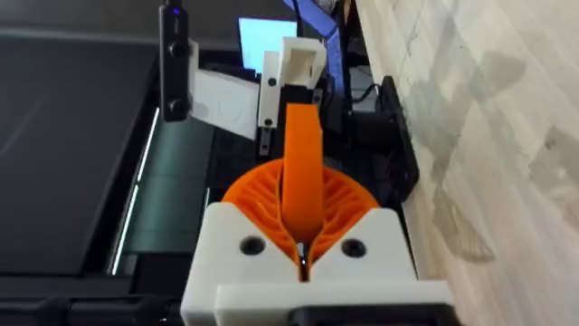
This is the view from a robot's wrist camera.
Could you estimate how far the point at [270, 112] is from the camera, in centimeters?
32.4

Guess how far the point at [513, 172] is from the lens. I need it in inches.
9.8

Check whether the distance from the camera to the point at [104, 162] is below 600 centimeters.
Yes

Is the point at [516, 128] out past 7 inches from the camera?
Yes

